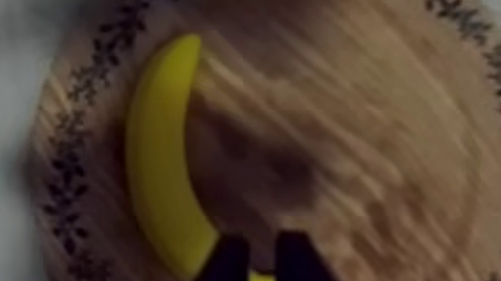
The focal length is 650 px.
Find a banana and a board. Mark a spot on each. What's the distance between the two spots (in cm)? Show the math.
Banana: at (155, 148), depth ≈ 31.5 cm
Board: at (376, 108), depth ≈ 37.3 cm
Difference in the image plane ≈ 11.8 cm
Depth difference = 37.3 - 31.5 = 5.8 cm
Total distance = sqrt(difference in the image plane^2 + depth difference^2) = sqrt(11.8^2 + 5.8^2) = 13.1 cm
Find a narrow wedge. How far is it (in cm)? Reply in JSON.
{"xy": [167, 193], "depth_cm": 31.4}
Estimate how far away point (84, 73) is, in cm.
33.3
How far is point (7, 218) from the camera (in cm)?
31.9
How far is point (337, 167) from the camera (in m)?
0.364
